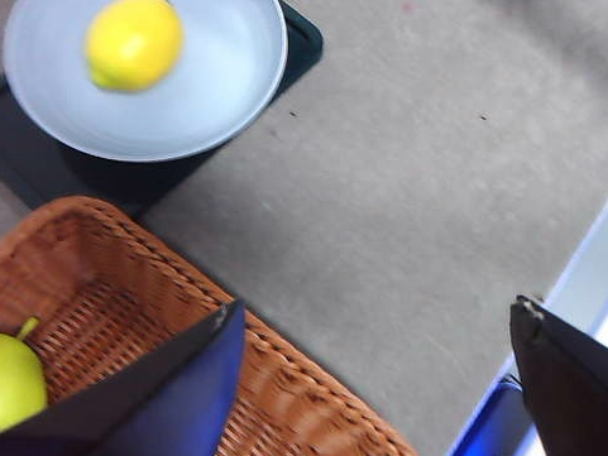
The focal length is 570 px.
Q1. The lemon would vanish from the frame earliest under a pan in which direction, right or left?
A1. right

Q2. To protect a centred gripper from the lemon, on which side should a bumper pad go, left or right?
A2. left

